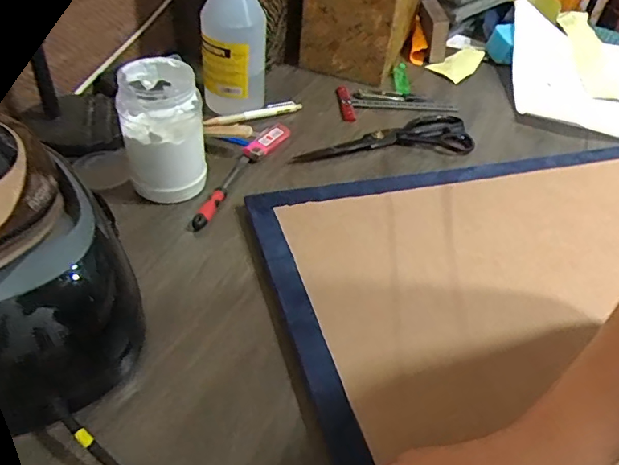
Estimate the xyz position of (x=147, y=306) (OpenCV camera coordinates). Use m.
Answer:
(-0.134, 0.061, 0.415)

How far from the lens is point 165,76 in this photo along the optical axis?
487 millimetres

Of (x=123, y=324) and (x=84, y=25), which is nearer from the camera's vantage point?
(x=123, y=324)

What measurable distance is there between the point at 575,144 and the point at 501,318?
365 mm

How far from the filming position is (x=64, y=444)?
33.3 centimetres

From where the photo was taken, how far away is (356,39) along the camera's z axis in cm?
71.9

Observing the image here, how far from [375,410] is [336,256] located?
0.516 feet

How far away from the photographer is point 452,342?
1.349 ft

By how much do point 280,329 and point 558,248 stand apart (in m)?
0.295

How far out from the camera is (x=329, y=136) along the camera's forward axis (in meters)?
0.635

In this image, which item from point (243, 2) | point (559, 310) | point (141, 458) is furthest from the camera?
point (243, 2)

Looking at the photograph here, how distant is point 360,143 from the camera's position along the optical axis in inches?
24.63

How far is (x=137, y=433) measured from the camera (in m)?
0.339

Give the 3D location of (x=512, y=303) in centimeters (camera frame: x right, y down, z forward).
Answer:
(18.1, 6.3, 44.8)

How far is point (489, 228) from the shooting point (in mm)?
517

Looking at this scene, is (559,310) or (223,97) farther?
(223,97)

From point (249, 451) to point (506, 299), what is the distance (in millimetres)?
259

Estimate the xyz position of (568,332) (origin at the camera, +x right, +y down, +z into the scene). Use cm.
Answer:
(21.7, 8.4, 42.0)

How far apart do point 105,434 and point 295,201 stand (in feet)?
0.911

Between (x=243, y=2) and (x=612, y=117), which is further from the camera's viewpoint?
(x=612, y=117)

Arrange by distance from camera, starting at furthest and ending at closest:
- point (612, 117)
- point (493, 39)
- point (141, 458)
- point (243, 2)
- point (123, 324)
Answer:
point (612, 117) → point (493, 39) → point (243, 2) → point (123, 324) → point (141, 458)

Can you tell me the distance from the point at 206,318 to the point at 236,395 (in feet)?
0.244

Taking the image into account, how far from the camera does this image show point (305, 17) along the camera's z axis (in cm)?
71.5
